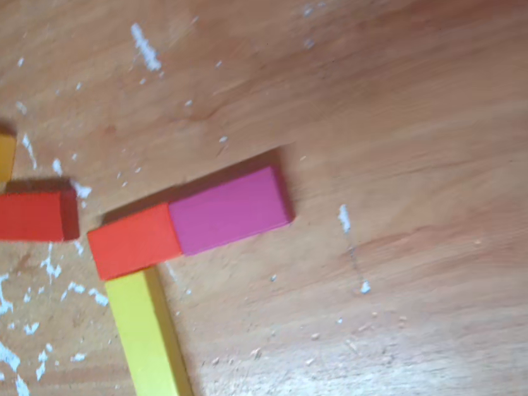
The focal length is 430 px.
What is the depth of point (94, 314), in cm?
27.6
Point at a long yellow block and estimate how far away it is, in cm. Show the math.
Position in the image: (133, 292)
Opposite edges: (127, 361), (179, 345)
Span in pixels = √((179 − 127)² + (361 − 345)²) = 54 px
Actual span ≈ 3.3 cm
Distance from the camera = focal length × actual span ÷ span in pixels = 430 × 3.3 ÷ 54 = 26.3 cm
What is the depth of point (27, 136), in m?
0.276
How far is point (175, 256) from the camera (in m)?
0.232
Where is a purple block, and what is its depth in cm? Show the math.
Position in the image: (243, 208)
Opposite edges: (175, 230), (286, 193)
Span in pixels = √((286 − 175)² + (230 − 193)²) = 117 px
Actual span ≈ 6.3 cm
Distance from the camera = focal length × actual span ÷ span in pixels = 430 × 6.3 ÷ 117 = 23.2 cm
